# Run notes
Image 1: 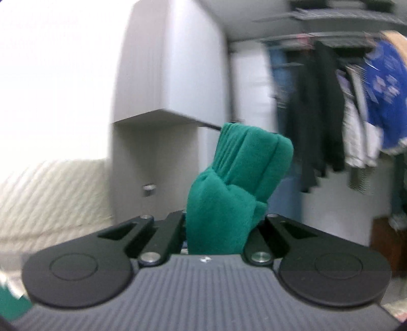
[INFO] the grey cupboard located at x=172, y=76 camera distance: 96.6 centimeters.
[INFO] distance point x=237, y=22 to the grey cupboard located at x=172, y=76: 119.4 centimeters.
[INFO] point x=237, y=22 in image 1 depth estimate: 152.9 centimeters.
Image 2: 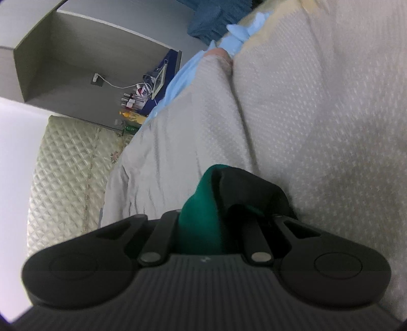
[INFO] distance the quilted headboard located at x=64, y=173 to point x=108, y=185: 38.8 centimeters.
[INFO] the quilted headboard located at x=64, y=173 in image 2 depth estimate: 77.1 centimeters.
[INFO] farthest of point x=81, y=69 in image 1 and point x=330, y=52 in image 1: Point x=81, y=69 in image 1.
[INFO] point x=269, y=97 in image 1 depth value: 168.4 centimeters.
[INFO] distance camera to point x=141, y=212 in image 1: 126.5 centimeters.
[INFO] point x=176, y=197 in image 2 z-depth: 35.1 centimeters.
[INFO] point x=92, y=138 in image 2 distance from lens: 91.7 centimeters.
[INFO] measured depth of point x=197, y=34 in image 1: 122.6 centimeters.
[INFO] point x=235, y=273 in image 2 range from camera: 4.7 centimeters.
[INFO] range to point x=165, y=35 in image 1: 91.7 centimeters.
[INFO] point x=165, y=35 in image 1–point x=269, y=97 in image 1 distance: 115.1 centimeters.
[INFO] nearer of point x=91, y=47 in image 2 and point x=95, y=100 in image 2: Point x=91, y=47 in image 2.
